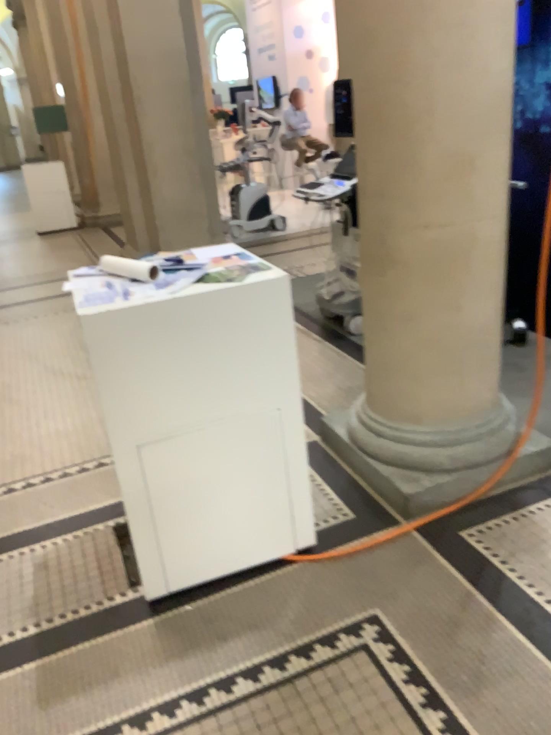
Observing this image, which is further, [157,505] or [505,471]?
[505,471]

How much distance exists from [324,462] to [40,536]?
3.86ft

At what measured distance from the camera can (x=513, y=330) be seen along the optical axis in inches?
145

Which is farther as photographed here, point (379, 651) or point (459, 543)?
point (459, 543)

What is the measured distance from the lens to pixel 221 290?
1.73m

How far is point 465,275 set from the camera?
2.13 metres

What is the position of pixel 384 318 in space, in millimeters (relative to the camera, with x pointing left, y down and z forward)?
(-399, -172, 2285)

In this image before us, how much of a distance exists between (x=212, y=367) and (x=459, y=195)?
987 millimetres

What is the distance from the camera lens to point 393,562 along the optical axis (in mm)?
2074

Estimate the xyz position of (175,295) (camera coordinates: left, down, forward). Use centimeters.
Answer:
(28, -19, 171)

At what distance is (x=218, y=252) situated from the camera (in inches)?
82.4

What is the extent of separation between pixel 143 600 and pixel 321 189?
269 centimetres

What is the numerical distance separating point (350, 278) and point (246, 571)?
244 centimetres

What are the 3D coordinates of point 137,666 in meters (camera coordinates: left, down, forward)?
(0.40, 0.87, 1.79)

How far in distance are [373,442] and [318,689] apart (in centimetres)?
103

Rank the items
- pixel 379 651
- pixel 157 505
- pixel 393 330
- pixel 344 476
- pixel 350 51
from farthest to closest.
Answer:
pixel 344 476 > pixel 393 330 > pixel 350 51 > pixel 157 505 > pixel 379 651

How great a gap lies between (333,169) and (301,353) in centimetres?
122

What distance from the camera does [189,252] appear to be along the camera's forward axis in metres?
2.13

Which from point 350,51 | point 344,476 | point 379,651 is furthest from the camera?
point 344,476

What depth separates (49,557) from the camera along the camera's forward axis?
2.28 metres

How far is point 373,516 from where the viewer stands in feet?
7.64

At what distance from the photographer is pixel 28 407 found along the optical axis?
3547 mm
